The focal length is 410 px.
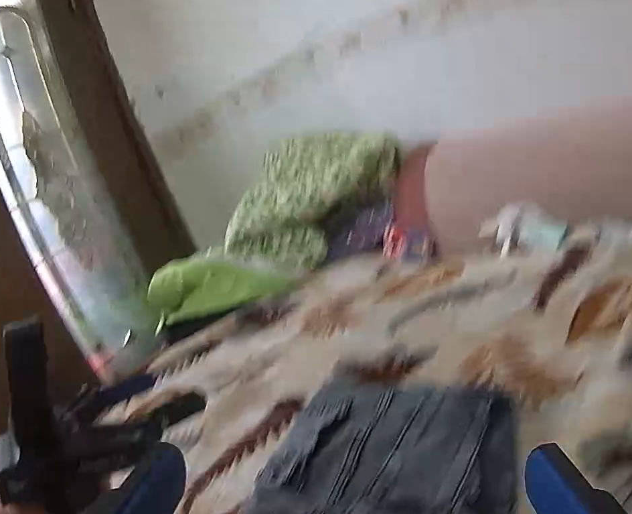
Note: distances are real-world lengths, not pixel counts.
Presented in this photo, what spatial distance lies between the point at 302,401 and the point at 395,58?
90.3 cm

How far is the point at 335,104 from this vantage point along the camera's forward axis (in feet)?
3.75

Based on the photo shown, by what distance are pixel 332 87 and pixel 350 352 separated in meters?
0.82

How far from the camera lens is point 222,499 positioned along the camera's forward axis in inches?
15.56

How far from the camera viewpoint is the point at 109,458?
202mm

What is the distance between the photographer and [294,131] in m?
1.24

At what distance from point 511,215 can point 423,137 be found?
1.409 feet

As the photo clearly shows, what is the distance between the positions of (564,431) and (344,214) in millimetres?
763

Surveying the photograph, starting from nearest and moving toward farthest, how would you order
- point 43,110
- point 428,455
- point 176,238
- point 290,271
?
1. point 428,455
2. point 290,271
3. point 43,110
4. point 176,238

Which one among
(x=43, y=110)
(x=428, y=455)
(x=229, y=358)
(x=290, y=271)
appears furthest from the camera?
(x=43, y=110)

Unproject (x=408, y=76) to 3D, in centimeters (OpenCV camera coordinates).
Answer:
(23.4, -49.2, 101.1)

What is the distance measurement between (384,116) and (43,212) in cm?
105.0

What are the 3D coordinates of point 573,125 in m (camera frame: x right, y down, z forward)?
(0.523, -0.298, 0.712)

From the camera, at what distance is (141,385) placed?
0.34m

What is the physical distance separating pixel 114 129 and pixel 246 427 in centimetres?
124.5

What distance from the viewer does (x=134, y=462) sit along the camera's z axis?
0.21m

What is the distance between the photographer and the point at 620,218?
2.014 ft

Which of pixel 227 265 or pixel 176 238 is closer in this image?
pixel 227 265

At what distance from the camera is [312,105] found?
1.18 metres

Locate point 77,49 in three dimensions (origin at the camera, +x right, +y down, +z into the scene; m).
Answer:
(-0.883, -0.800, 1.203)

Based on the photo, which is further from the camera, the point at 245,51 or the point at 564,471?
the point at 245,51

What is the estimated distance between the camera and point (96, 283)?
3.911 ft
